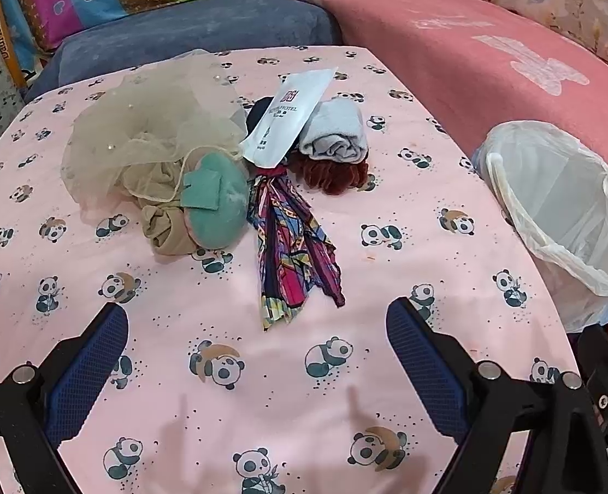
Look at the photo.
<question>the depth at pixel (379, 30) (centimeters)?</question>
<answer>61.0</answer>
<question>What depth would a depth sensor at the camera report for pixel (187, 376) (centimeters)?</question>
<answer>19.7</answer>
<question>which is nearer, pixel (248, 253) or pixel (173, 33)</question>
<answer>pixel (248, 253)</answer>
